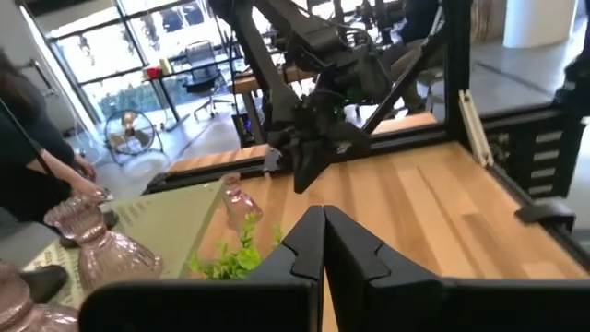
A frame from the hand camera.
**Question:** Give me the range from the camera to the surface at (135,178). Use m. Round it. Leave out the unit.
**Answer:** 3.4

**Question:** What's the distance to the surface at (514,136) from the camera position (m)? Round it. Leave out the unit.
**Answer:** 0.7

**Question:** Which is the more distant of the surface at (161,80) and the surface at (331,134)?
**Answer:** surface at (161,80)

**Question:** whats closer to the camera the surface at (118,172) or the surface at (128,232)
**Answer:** surface at (128,232)

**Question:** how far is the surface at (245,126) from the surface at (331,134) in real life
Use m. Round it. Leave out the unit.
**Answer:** 2.5

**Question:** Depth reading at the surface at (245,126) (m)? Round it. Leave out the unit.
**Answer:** 2.9

